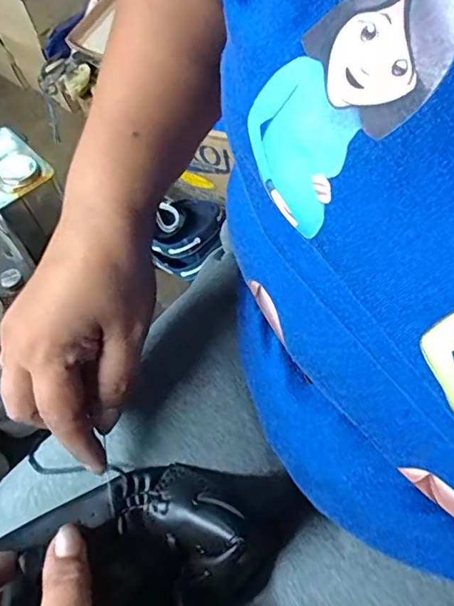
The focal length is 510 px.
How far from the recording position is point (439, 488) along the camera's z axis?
20.6 cm

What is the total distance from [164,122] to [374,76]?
161 mm

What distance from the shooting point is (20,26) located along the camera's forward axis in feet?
3.25

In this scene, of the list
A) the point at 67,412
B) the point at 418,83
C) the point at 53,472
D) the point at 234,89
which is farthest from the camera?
the point at 53,472

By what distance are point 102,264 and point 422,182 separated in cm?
16.7

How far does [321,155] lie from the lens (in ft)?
0.52

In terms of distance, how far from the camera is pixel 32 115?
1170mm

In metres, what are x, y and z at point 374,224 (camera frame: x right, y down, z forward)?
(0.045, -0.024, 0.153)

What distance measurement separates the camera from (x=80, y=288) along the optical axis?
25.5cm

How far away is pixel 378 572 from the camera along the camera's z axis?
0.27m

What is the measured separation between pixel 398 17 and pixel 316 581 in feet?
0.88

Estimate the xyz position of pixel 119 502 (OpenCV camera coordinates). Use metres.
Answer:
(-0.058, 0.108, 0.290)

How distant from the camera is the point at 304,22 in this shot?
6.07 inches

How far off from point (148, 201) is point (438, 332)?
0.18m

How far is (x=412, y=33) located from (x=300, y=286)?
0.323 ft

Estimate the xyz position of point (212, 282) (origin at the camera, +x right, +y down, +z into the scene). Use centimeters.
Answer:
(-1.0, -1.6, 36.6)

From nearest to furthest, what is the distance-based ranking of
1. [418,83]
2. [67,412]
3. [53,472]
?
[418,83] < [67,412] < [53,472]

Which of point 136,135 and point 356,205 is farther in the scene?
point 136,135

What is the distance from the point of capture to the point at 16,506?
31.8cm

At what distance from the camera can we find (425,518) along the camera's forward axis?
0.782 feet

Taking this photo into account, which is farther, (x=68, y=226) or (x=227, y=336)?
(x=227, y=336)

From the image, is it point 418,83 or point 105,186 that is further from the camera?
point 105,186
